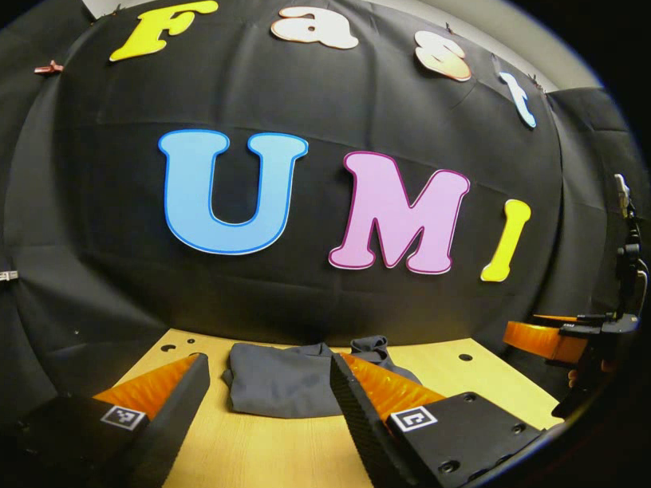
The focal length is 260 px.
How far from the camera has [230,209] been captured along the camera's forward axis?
1.734 feet

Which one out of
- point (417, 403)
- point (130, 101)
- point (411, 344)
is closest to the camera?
point (417, 403)

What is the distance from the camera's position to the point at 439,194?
1.971ft

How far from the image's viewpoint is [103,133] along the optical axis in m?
0.40

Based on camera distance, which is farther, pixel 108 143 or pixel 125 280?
pixel 125 280

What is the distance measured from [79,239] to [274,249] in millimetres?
566

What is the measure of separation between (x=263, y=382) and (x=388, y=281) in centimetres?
40.7

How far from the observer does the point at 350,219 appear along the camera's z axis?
1.902 ft

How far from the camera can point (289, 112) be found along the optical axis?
50.8 cm

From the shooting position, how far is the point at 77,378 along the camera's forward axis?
0.38 meters

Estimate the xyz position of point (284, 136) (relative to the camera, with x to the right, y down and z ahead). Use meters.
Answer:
(-0.081, -0.271, 0.516)

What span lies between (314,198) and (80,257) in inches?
27.01

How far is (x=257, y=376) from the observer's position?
466 millimetres

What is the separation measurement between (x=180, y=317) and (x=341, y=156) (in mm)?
666

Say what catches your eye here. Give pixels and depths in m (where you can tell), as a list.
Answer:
- garment (280,380): 0.490 m
- pale wooden desk (256,462)

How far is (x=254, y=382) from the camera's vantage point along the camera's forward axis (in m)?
0.44

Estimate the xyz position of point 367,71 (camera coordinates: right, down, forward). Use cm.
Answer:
(13.9, -50.0, 51.5)

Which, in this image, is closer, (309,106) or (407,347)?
(309,106)
